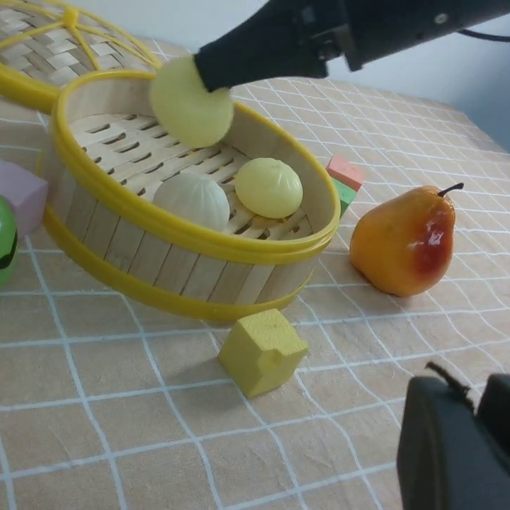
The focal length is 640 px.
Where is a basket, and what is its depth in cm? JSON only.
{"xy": [211, 275], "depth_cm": 39.8}
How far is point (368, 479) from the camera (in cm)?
36.5
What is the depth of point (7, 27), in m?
0.57
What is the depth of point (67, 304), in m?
0.38
